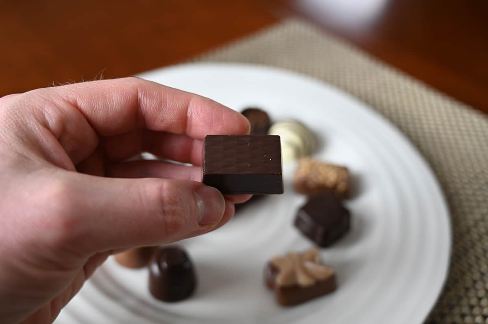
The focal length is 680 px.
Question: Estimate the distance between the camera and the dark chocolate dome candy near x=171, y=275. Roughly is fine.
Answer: 12 inches.

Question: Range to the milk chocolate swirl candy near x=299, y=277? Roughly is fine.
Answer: 12 inches.

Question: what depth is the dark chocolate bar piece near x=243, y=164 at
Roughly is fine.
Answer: 10 inches.

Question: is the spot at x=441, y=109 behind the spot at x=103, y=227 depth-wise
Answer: Yes.

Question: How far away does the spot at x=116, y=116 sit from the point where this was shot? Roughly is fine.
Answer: 11 inches.

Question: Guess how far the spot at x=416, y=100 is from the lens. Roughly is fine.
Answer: 16 inches.

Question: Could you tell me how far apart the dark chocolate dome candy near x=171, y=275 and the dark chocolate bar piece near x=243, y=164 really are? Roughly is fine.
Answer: 3 inches.

